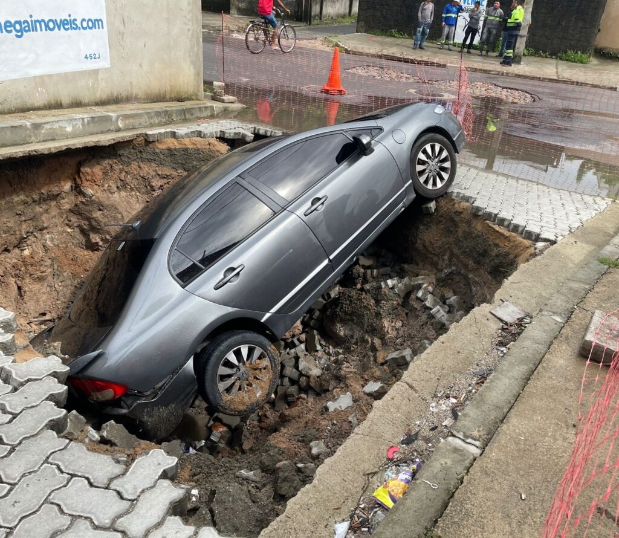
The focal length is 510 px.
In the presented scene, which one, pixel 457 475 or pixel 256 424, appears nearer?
pixel 457 475

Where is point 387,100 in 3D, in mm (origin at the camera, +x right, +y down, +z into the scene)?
(1674, -3629, 11070)

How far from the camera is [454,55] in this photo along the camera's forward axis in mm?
18109

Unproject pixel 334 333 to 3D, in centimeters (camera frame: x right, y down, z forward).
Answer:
(28, 72, 577)

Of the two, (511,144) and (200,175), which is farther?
(511,144)

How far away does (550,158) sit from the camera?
8.19 meters

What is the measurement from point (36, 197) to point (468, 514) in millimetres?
5571

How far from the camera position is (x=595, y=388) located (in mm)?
3373

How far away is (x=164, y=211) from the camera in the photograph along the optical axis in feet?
14.3

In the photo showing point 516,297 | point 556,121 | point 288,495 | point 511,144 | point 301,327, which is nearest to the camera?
point 288,495

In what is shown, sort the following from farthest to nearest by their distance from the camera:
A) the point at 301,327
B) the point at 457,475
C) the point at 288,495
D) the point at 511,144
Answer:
the point at 511,144 → the point at 301,327 → the point at 288,495 → the point at 457,475

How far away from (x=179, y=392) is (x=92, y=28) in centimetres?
512

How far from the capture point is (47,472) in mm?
2906

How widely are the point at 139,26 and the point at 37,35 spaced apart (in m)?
1.56

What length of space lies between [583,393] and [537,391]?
0.98ft

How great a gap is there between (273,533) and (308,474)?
91 centimetres

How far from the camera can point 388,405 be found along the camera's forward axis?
3441mm

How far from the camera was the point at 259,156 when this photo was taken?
4617 millimetres

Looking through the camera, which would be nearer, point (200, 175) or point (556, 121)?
point (200, 175)

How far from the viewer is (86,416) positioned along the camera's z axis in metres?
3.82

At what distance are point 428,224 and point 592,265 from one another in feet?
6.05

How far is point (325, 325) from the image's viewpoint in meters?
5.92

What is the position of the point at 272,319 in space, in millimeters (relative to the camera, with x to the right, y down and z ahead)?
(-310, 422, 4289)
